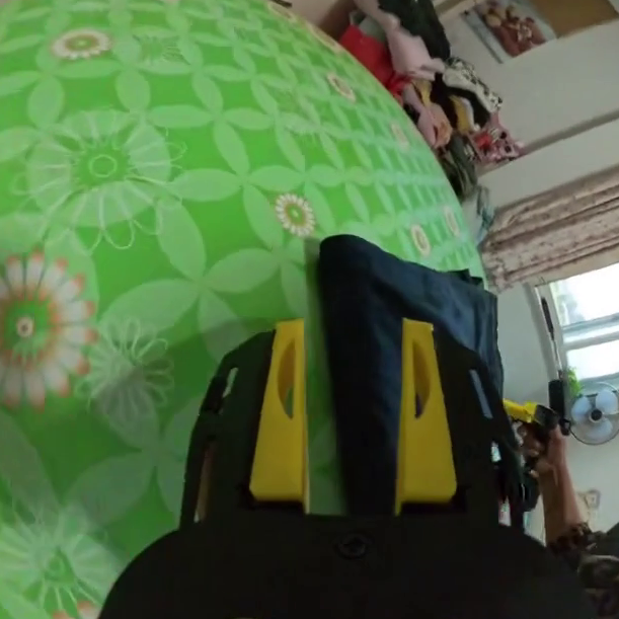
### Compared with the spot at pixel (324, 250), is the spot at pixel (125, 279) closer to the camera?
Yes

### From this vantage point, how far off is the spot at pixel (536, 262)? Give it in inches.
About 60.6 inches

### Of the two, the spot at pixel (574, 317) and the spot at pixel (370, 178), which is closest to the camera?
The spot at pixel (370, 178)

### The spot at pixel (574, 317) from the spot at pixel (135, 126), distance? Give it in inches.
About 119.1 inches

